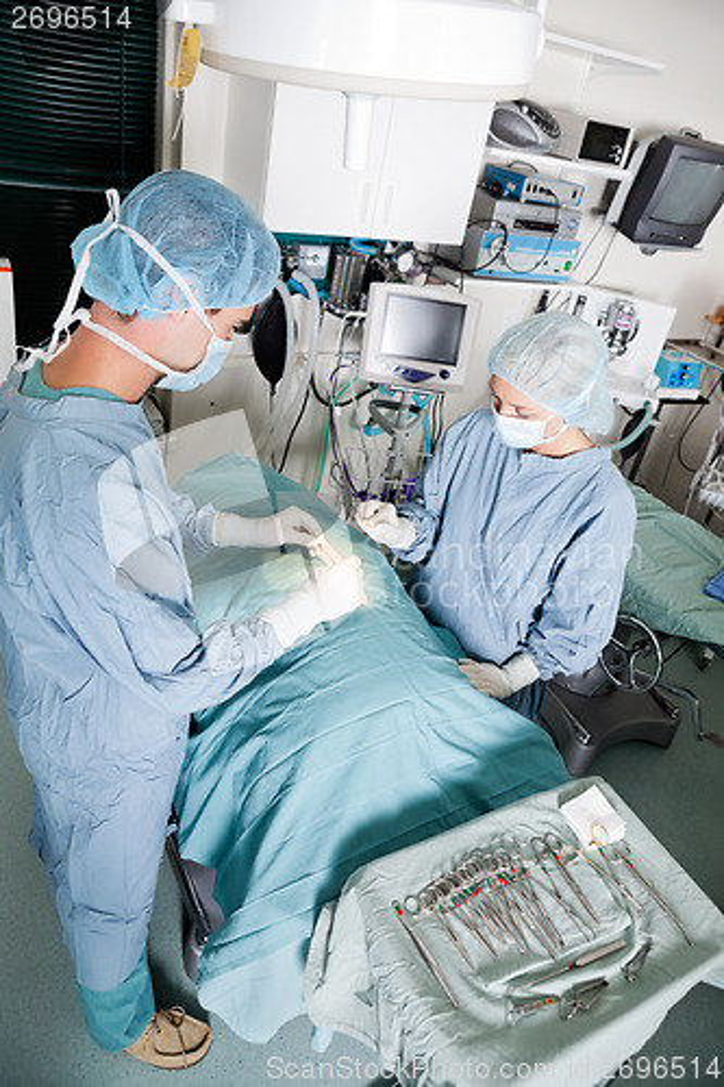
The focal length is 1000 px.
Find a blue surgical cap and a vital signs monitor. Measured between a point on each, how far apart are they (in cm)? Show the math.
Blue surgical cap: pixel (185, 244), depth ≈ 136.9 cm
Vital signs monitor: pixel (418, 338), depth ≈ 269.8 cm
Difference across the image ≈ 41.8 cm
Depth difference = 269.8 − 136.9 = 132.9 cm
Total distance = √(difference across the image² + depth difference²) = √(41.8² + 132.9²) = 139.3 cm
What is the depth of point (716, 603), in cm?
285.3
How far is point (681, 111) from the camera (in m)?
3.441
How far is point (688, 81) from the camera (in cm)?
337.4
